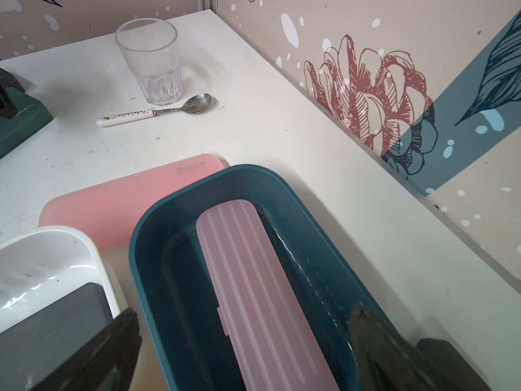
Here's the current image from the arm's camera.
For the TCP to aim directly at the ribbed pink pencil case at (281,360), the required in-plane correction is 1 inch to the right and 5 inches down.
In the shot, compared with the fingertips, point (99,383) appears lower.
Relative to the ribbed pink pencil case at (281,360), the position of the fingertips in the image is higher.
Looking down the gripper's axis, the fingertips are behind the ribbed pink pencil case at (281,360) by 2 inches.
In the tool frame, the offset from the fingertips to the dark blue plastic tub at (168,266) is 3 inches to the left, 3 inches down and 5 inches forward.
